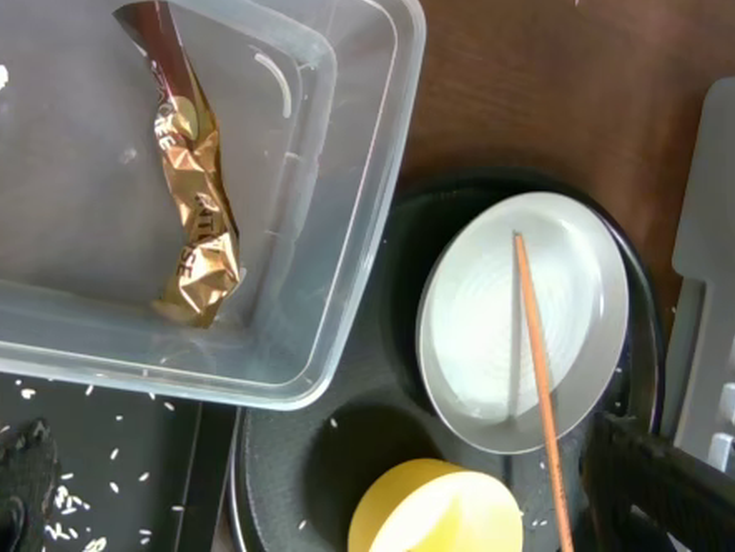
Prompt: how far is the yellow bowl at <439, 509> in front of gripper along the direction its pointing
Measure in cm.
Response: About 19.4 cm

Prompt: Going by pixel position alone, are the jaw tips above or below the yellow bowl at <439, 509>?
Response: Above

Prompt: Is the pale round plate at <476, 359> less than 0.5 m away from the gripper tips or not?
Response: Yes

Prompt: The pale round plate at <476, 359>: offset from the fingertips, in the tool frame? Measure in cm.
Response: 11.0 cm right, then 16.5 cm down, then 24.3 cm forward

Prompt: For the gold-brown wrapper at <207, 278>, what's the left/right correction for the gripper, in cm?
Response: 5.9 cm left

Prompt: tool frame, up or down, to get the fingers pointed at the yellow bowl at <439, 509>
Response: Down

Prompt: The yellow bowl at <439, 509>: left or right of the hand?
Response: Right

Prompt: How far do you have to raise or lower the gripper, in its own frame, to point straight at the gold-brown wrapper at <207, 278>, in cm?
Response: 6.1 cm down

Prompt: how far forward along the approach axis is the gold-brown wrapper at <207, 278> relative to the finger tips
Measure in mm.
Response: About 173 mm

